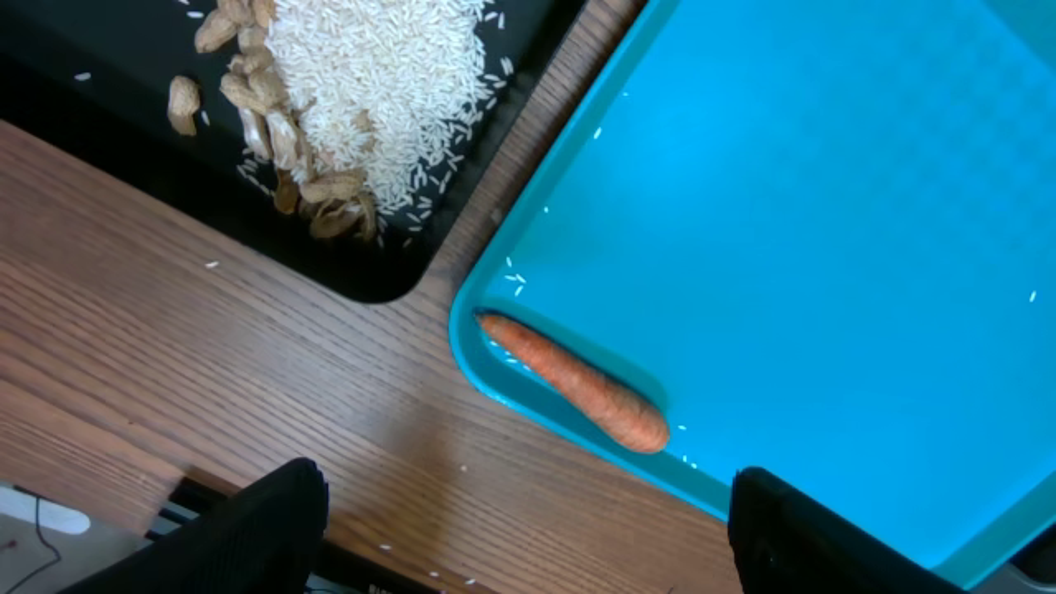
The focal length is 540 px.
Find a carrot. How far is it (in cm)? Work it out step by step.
Position in the image: (614, 406)
Edges: (499, 315), (664, 447)
Size in pixels = √((664 − 499)² + (447 − 315)²) = 211 px
True size ≈ 11.7 cm
Distance from the camera = focal length × true size / size in pixels = 540 × 11.7 / 211 = 29.9 cm
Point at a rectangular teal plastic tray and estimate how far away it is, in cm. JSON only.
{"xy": [776, 240], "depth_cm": 28.0}
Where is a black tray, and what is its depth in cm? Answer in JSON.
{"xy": [122, 40], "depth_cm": 23.0}
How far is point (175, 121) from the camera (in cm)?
24.0
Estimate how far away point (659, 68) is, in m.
0.25
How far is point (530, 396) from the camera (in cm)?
29.9
